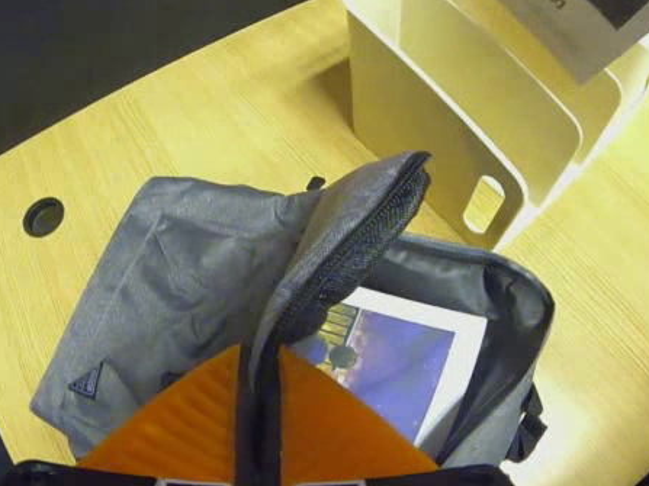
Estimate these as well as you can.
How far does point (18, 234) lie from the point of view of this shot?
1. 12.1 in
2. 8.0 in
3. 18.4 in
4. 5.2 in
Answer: 3
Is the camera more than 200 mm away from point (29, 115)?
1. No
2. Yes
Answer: 2
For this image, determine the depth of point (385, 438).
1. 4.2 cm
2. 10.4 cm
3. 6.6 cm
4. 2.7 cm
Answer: 2
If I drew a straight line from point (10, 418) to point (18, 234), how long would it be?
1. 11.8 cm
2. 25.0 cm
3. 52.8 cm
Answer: 2
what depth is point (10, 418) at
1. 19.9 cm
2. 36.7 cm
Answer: 2
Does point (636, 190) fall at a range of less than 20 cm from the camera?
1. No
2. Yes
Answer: 1
